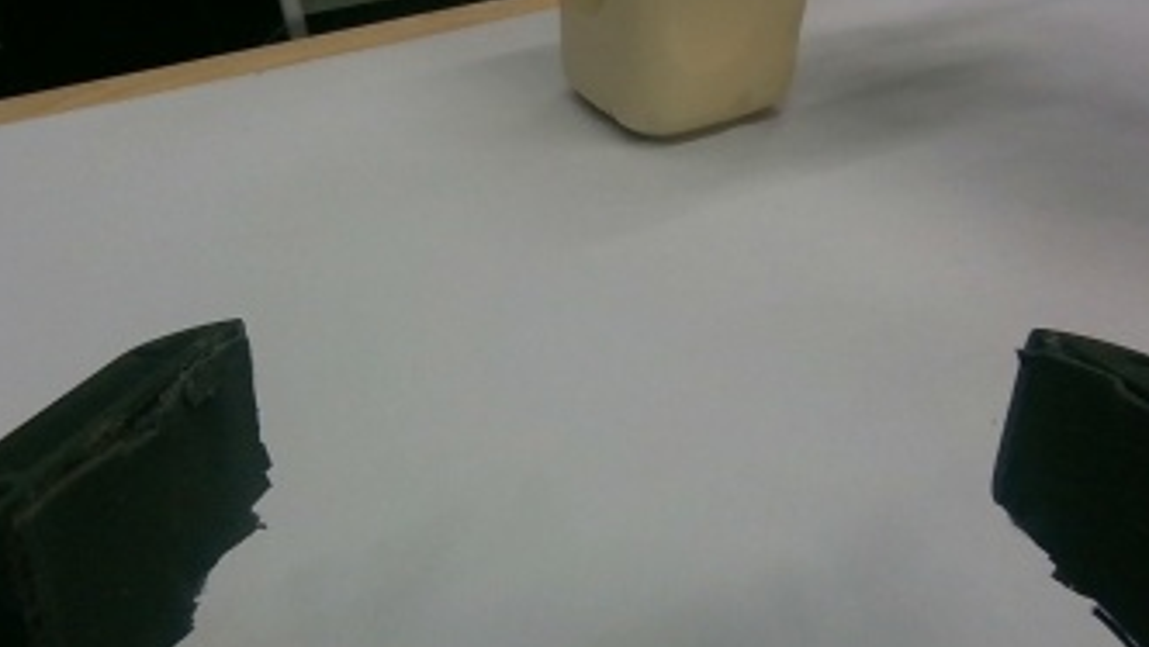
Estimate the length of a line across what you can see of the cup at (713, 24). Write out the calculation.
True size ≈ 9.6 cm
Edge pixels: (562, 24), (801, 24)
Size in pixels = 801 − 562 = 239 px
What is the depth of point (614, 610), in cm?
15.9
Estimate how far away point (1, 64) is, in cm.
140.6
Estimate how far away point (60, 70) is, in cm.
149.4
